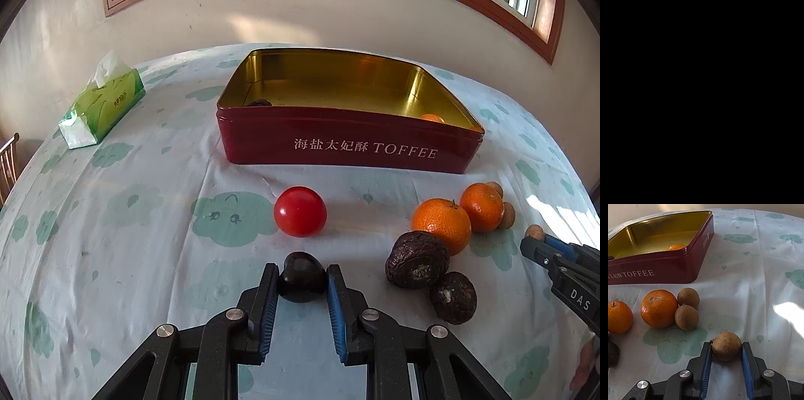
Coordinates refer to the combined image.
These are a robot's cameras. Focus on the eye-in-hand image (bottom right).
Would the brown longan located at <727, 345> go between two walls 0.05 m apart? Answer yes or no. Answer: Yes.
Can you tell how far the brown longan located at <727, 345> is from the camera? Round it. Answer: I'd say 11 cm.
